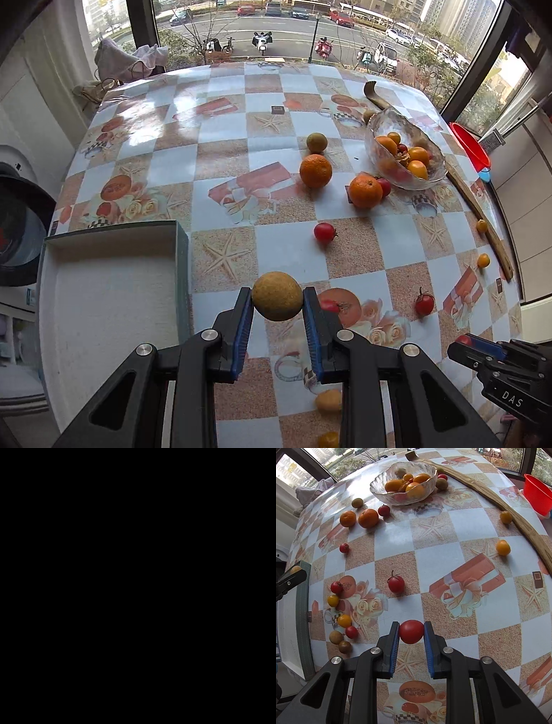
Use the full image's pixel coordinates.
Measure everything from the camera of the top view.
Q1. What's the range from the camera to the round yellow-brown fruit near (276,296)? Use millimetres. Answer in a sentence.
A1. The depth of the round yellow-brown fruit near (276,296) is 104mm.

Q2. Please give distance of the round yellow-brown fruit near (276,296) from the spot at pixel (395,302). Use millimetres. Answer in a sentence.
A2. From the round yellow-brown fruit near (276,296) to the spot at pixel (395,302) it is 163mm.

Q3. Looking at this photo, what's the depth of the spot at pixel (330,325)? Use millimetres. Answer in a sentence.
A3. The estimated depth of the spot at pixel (330,325) from the camera is 79mm.

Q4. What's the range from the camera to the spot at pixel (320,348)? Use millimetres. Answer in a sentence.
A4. Measured from the camera, the spot at pixel (320,348) is 66mm away.

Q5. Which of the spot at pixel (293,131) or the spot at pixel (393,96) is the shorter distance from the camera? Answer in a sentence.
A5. Of the two, the spot at pixel (293,131) and the spot at pixel (393,96), the one nearest the camera is the spot at pixel (293,131).

